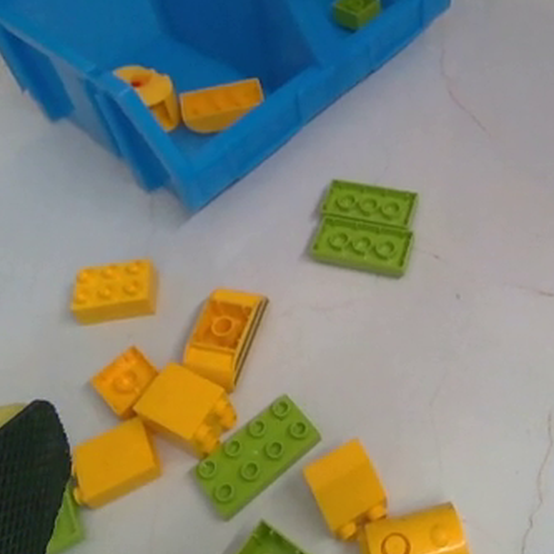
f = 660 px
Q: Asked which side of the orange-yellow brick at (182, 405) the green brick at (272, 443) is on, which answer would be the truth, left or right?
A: right
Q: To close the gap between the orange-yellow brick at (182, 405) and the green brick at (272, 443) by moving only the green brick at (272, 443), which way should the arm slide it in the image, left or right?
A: left
